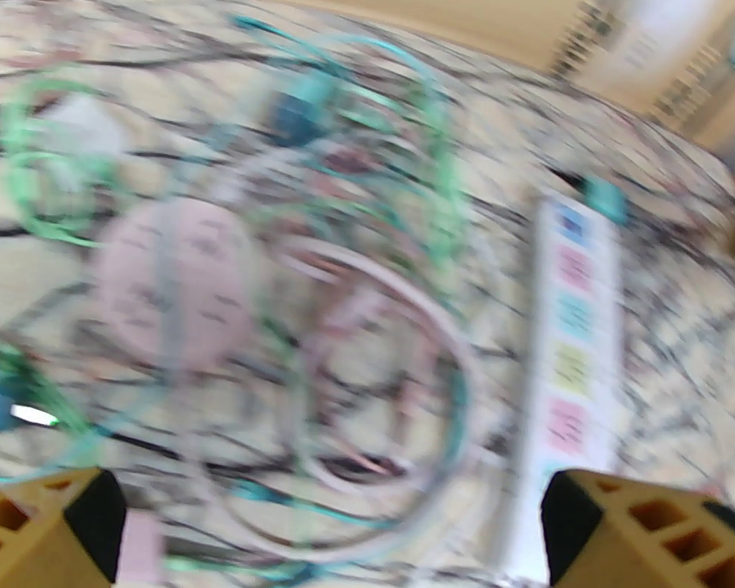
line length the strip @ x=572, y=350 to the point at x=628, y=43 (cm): 44.5
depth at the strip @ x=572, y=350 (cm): 32.0
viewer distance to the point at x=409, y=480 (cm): 28.1
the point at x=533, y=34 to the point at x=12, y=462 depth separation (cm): 29.3
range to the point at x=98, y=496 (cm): 8.1
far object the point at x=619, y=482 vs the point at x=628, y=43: point at x=628, y=43
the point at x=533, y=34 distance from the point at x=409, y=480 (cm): 50.9
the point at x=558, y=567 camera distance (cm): 8.6
